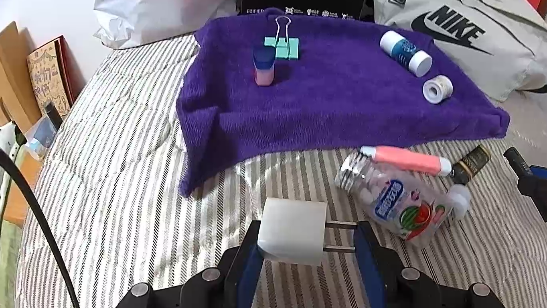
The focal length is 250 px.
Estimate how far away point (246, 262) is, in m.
0.085
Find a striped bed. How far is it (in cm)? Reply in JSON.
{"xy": [125, 175], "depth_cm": 16.1}
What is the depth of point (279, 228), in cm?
10.2
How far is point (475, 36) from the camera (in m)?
0.288
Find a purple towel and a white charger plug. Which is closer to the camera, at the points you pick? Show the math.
Purple towel: pixel (334, 98), depth ~ 23.9 cm
White charger plug: pixel (294, 237), depth ~ 10.0 cm
Depths: 10.0 < 23.9
Answer: white charger plug
